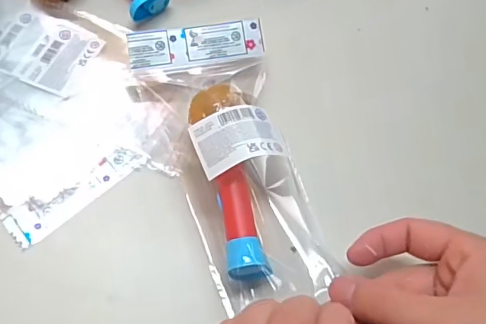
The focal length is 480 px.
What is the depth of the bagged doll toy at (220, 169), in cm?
31.9
